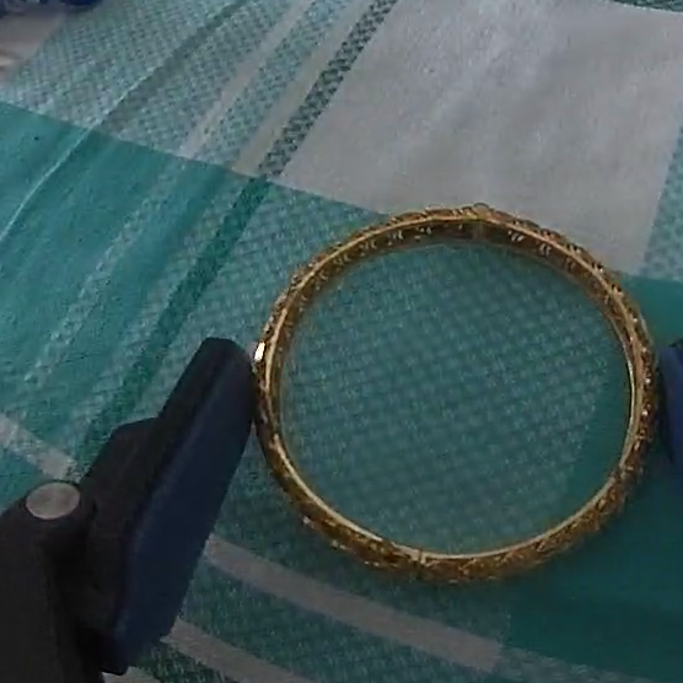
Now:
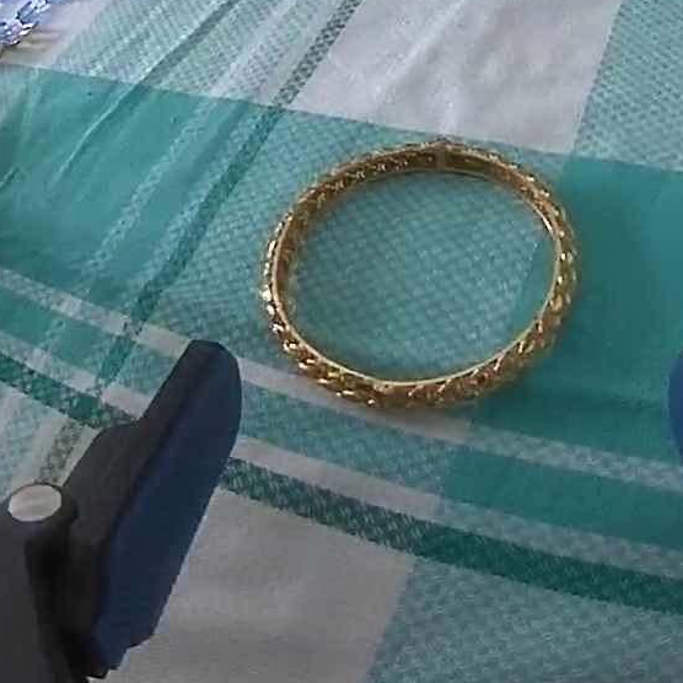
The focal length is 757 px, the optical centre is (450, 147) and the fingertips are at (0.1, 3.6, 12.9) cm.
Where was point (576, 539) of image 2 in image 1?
out of view
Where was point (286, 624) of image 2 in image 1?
out of view
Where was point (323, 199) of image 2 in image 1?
[327, 279]
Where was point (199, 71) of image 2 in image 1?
[168, 119]
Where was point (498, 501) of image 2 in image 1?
out of view
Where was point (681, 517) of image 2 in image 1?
out of view
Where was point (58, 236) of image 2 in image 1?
out of view
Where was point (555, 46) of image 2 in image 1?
[620, 114]
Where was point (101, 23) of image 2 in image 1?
[57, 43]
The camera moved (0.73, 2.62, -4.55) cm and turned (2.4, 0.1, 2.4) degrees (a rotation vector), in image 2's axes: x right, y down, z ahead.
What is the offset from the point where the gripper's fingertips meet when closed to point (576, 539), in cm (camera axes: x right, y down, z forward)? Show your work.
Match in image 1: out of view, so can't triangulate
Depth by eye ≈ 12.0 cm
Right of the camera ≈ 2.2 cm
Down from the camera ≈ 7.0 cm
Offset = (right, down, depth) − fingertips = (2.2, 7.0, 12.0) − (0.1, 3.6, 12.9) = (2.1, 3.4, -0.9) cm
Would closing now pinch that exact spot? no
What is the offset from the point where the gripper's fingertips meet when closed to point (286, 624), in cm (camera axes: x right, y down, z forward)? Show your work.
Match in image 1: out of view, so can't triangulate
Depth by eye ≈ 11.4 cm
Right of the camera ≈ -2.9 cm
Down from the camera ≈ 8.6 cm
Offset = (right, down, depth) − fingertips = (-2.9, 8.6, 11.4) − (0.1, 3.6, 12.9) = (-3.0, 5.0, -1.5) cm
Would closing now pinch that exact spot? no
